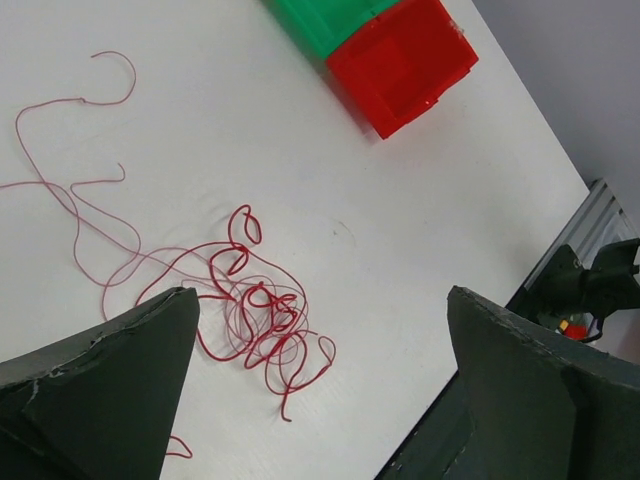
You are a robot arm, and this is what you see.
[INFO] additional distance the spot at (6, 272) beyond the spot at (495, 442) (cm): 24
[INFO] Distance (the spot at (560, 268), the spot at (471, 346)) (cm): 64
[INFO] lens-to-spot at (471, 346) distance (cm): 12
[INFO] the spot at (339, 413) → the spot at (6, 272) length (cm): 33
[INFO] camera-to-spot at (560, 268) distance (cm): 67
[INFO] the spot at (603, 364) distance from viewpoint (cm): 8
